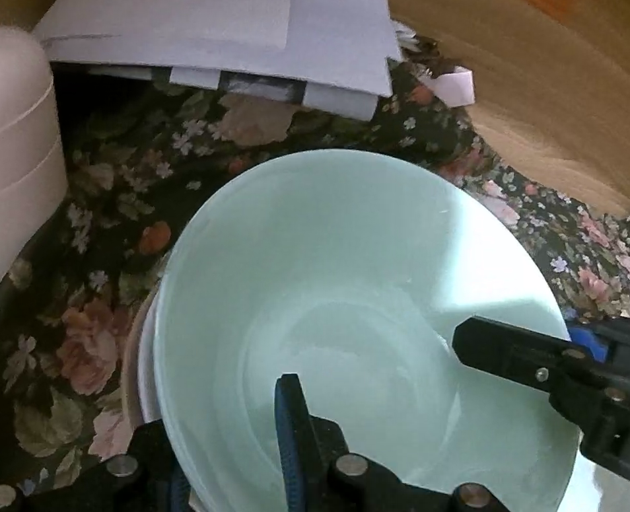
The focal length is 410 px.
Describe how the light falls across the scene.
Bright light falls on the right side of the bowl, while the left side of the scene is darker.

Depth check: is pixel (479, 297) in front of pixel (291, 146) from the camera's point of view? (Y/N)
Y

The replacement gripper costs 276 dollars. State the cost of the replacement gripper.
The replacement gripper costs 276 dollars.

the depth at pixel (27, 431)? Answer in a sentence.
The distance from the camera to pixel (27, 431) is 14.0 cm.

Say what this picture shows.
Black gripper fingers are positioned over a stack of bowls with a pale green one on top, resting on a dark floral cloth with papers and a wooden surface behind.

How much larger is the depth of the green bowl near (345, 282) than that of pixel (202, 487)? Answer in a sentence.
Depth-wise, the green bowl near (345, 282) exceeds pixel (202, 487) by 8.7 cm.

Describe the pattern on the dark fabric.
It has a floral print with pink, orange and pale flowers and green leaves on a dark background.

